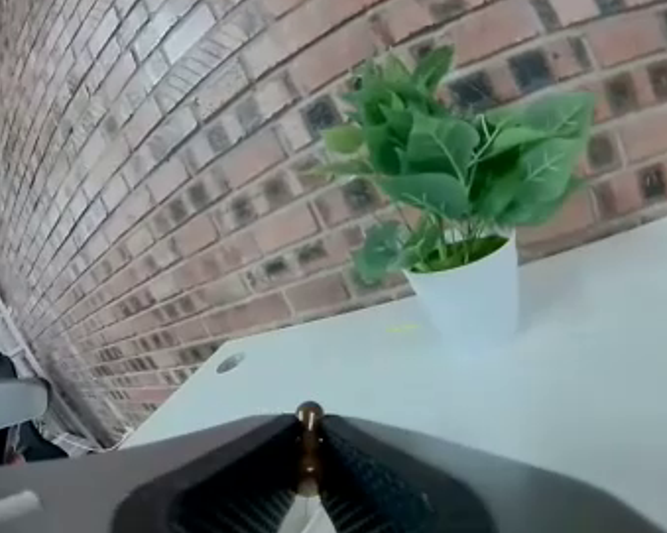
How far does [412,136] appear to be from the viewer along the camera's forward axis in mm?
188

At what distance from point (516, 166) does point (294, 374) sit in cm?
34.1

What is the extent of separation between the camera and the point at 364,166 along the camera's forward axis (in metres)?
0.259

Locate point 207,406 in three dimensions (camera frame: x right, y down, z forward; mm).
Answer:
(-181, 204, 385)

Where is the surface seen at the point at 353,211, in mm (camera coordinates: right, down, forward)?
(28, -78, 420)

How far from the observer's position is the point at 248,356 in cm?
49.2

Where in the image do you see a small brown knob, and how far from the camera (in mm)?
(307, 421), 106 mm

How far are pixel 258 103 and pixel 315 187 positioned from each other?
6.02 inches

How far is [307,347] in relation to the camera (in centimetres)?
43.5

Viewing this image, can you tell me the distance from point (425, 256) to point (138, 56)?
601 millimetres

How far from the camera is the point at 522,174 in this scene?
0.211m

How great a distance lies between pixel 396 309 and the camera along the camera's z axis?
423 millimetres

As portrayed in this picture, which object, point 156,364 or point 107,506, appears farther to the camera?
point 156,364

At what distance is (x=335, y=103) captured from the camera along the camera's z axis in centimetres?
36.9

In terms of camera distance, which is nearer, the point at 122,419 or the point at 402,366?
the point at 402,366

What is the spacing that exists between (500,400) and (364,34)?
422mm

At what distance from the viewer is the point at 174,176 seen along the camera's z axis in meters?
0.494

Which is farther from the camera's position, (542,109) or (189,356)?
(189,356)
